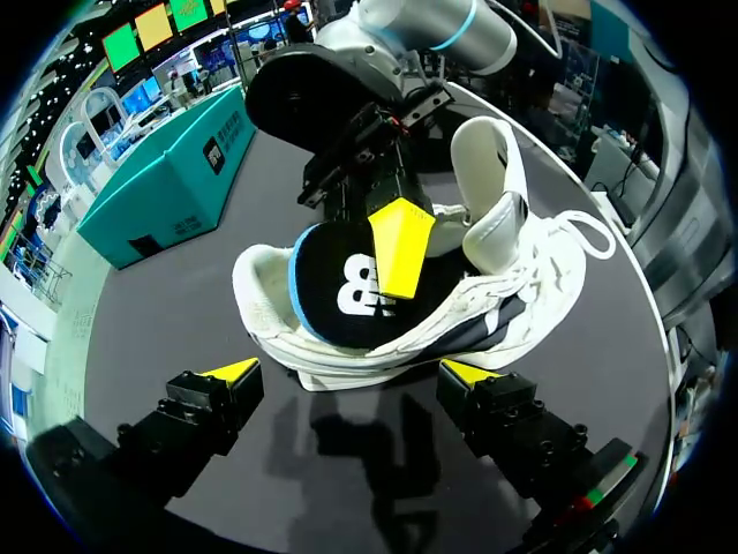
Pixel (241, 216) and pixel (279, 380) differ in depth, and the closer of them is pixel (279, 380).
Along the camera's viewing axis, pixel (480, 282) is 101 mm out.
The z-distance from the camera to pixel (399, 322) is 110 mm.
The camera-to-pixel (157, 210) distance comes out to 250 mm.
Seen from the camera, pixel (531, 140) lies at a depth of 364 mm.
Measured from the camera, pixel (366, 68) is 126 mm away.
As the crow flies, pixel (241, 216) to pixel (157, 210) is 136 mm.
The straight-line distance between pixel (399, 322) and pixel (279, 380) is 142 mm.
